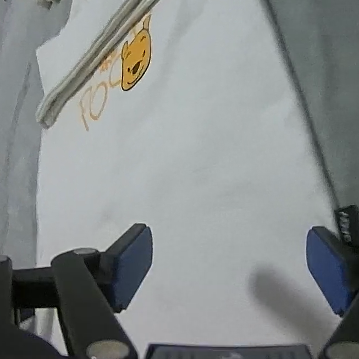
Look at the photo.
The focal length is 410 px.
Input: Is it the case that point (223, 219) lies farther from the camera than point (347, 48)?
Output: yes
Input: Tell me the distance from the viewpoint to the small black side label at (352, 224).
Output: around 5.5 inches
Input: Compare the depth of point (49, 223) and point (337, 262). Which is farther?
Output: point (49, 223)
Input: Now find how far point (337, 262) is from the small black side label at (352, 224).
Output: around 1.9 inches
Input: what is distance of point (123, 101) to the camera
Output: around 12.0 inches
